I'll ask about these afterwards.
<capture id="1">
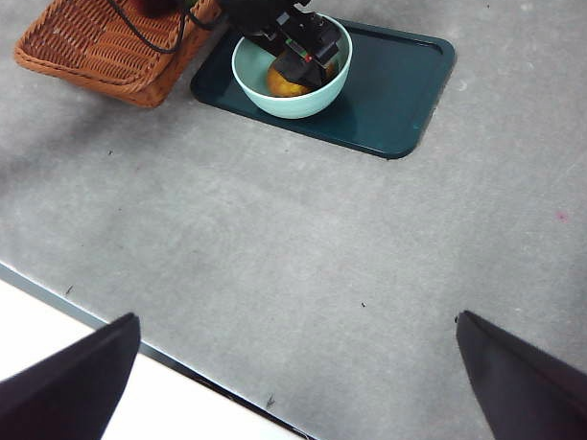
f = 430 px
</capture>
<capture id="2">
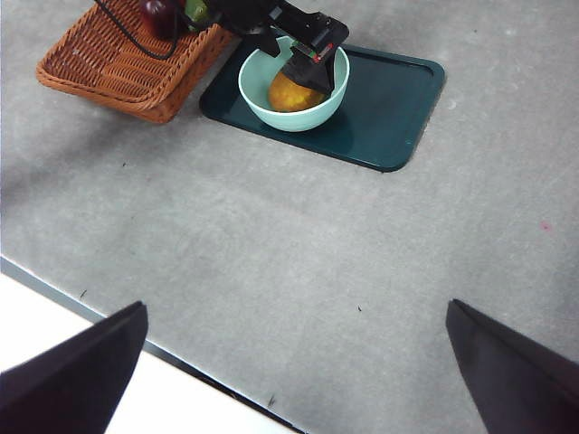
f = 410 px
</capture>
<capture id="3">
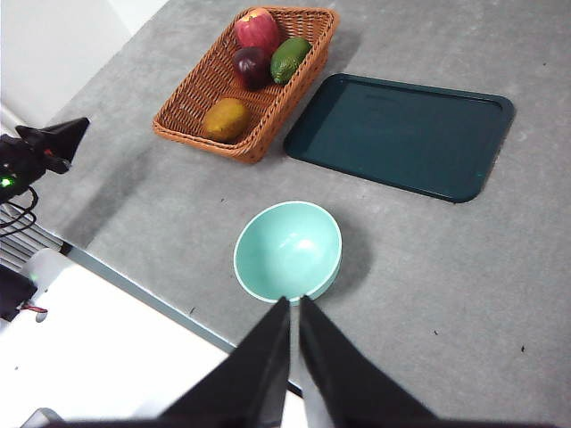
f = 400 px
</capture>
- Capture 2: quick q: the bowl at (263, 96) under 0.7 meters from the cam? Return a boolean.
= true
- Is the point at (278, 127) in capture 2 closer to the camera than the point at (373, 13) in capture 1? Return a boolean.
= true
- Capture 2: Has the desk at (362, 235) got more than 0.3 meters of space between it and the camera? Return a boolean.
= true
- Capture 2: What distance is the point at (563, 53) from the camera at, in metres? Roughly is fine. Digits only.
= 0.47
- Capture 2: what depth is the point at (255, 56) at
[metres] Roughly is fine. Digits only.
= 0.45
